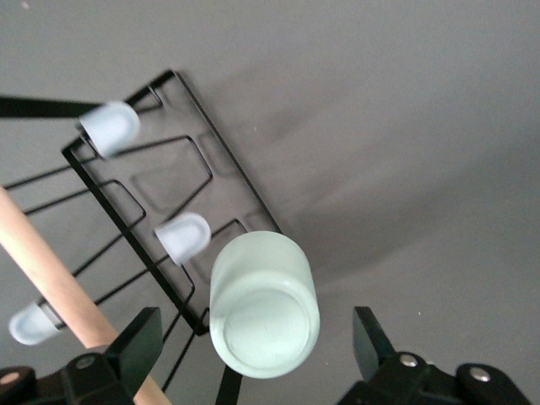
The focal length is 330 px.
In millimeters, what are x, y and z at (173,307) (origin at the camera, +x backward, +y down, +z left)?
(-340, 108, 103)

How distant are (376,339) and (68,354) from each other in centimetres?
37.8

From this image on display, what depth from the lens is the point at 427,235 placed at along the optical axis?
317 mm

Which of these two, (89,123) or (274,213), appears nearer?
(89,123)

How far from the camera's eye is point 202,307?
0.34 m

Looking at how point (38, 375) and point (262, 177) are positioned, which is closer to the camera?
point (262, 177)

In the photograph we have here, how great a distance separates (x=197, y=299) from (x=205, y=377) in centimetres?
9.9

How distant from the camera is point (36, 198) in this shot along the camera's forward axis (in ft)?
1.05

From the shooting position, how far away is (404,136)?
0.971 feet

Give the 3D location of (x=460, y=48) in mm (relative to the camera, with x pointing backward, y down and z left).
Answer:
(-277, -133, -161)

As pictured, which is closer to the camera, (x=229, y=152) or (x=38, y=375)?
(x=229, y=152)

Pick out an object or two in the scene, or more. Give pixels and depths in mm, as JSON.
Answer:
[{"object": "pale green cup", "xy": [265, 304], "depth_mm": 159}]

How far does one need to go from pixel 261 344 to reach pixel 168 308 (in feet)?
0.69

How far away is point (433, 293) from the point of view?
1.087 feet

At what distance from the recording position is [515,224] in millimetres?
312

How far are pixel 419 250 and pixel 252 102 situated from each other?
0.21 m

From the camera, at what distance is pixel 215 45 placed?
28.4 centimetres

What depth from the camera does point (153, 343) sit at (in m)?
0.14
